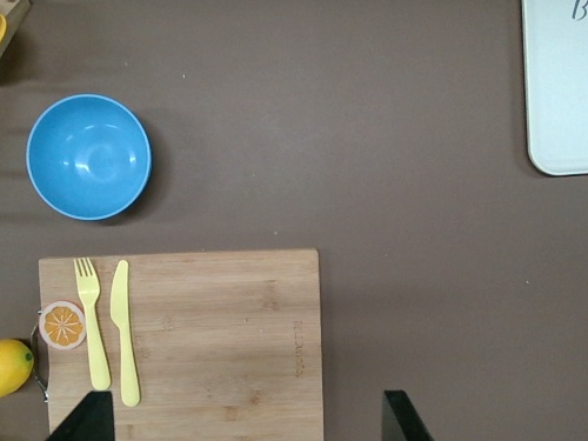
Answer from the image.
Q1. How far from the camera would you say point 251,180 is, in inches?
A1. 21.3 inches.

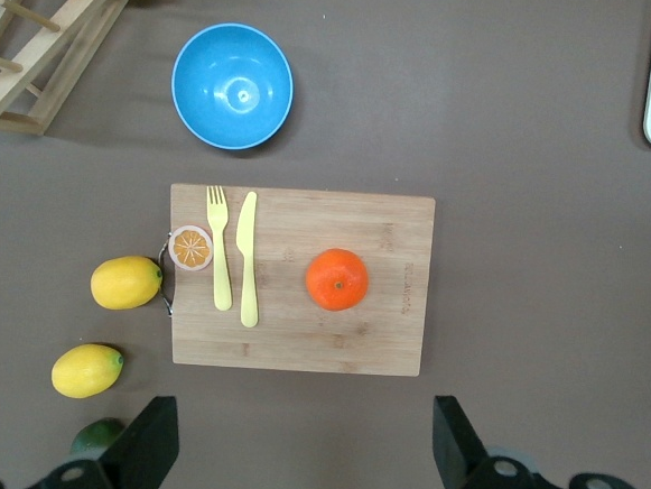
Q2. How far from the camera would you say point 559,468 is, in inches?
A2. 24.0 inches.

